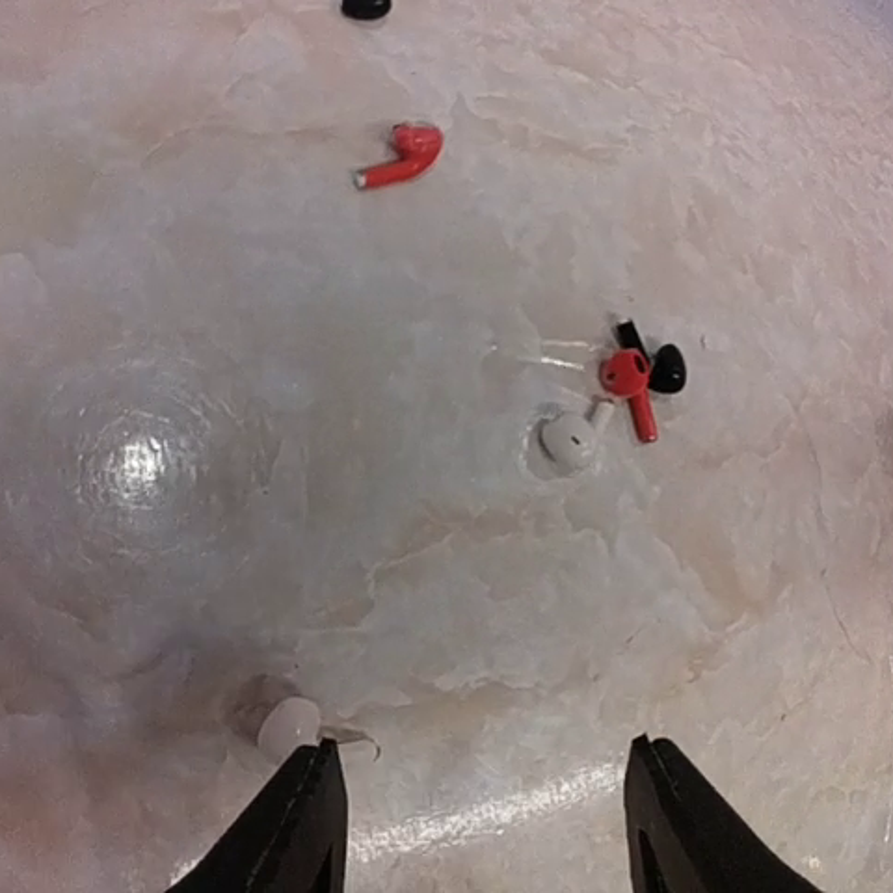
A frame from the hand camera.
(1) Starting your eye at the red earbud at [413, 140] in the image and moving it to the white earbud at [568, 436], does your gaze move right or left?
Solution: Right.
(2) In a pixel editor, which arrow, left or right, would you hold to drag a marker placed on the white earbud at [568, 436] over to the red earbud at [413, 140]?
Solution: Left.
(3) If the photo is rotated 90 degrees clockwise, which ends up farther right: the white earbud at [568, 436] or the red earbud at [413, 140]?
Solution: The red earbud.
